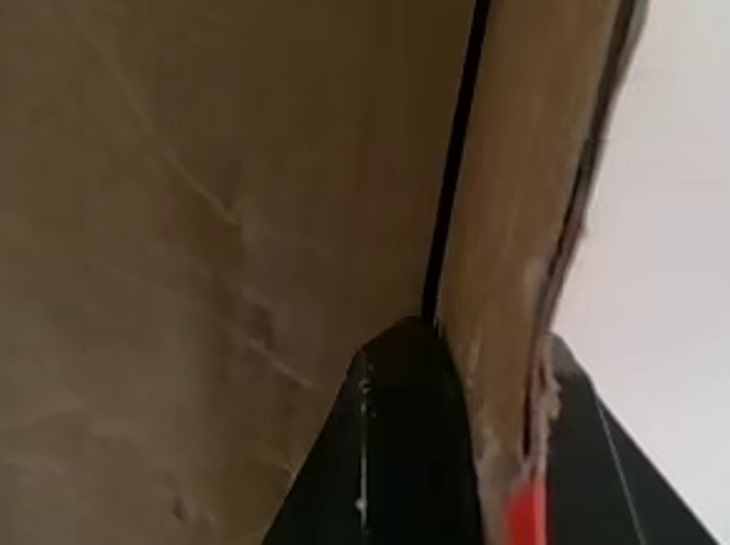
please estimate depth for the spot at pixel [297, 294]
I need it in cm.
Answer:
Approx. 10.1 cm
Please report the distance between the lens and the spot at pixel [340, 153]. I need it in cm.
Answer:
Approx. 9.8 cm
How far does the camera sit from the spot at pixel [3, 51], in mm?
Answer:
Approx. 96 mm
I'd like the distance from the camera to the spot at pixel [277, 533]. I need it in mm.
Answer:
Approx. 68 mm
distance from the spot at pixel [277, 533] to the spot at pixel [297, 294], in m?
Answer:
Approx. 0.036 m
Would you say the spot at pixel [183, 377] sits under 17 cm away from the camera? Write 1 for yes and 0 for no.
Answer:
1
